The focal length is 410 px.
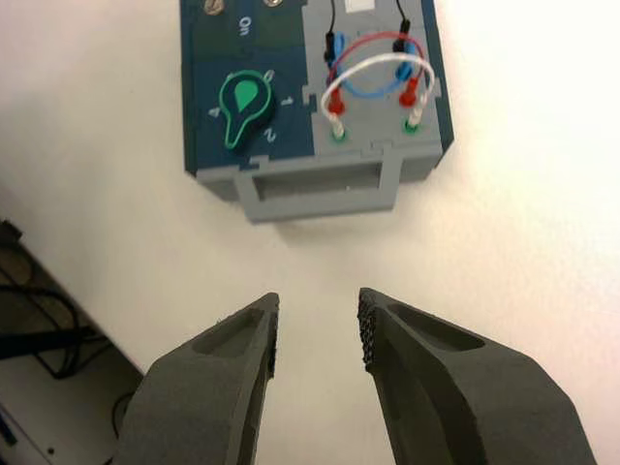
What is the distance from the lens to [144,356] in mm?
410

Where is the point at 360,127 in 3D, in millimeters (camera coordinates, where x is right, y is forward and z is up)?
(40, 331, 84)

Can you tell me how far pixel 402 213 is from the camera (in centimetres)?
40.5

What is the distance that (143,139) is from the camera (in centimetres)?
44.5

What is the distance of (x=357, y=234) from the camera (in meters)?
0.406

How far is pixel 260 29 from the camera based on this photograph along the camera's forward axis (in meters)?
0.353

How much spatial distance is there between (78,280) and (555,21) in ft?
1.831

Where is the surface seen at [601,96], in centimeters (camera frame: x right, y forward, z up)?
(28.0, 40.2, 13.1)

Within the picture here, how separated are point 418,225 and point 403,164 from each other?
85 millimetres

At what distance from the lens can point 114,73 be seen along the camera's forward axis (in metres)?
0.461

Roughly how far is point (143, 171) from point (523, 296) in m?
0.400

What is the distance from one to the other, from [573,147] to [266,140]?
0.292m

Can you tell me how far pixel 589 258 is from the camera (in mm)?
382

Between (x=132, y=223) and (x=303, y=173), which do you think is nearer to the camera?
(x=303, y=173)

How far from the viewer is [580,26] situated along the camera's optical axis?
1.358ft

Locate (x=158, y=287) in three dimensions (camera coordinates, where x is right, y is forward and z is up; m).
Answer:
(-0.156, 0.419, -0.056)

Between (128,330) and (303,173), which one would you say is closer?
(303,173)

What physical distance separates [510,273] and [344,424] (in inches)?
8.18

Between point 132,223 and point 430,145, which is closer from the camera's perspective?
point 430,145

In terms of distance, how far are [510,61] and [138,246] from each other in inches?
16.71

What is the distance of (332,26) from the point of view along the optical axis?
335 mm
